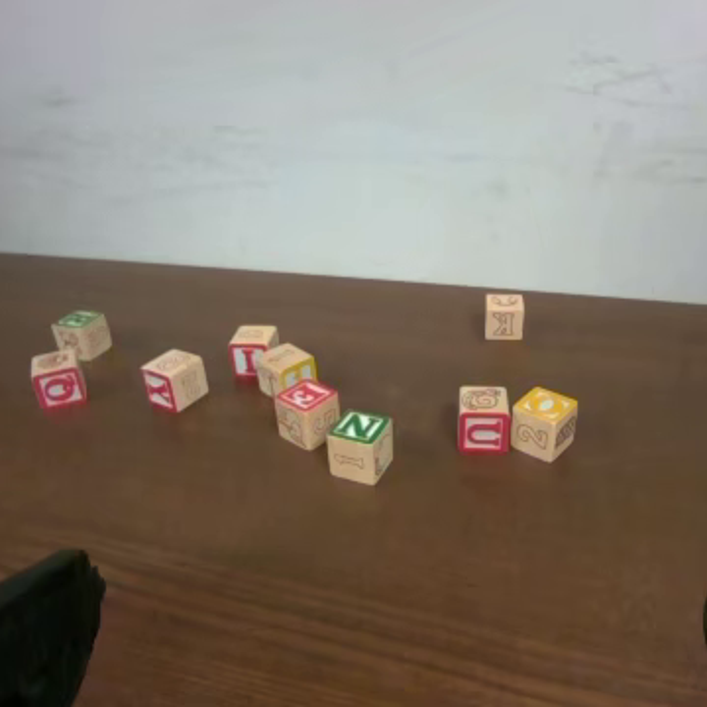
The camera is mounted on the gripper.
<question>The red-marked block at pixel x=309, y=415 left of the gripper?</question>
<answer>Yes</answer>
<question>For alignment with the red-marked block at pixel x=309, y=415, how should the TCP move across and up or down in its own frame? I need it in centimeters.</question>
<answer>5.8 cm left / 13.0 cm down</answer>
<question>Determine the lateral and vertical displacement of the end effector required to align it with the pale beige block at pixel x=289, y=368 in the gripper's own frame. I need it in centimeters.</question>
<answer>7.8 cm left / 12.4 cm down</answer>
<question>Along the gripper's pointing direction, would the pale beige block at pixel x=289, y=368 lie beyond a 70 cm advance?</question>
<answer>No</answer>
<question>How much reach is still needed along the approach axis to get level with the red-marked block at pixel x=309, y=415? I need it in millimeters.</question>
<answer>273 mm</answer>
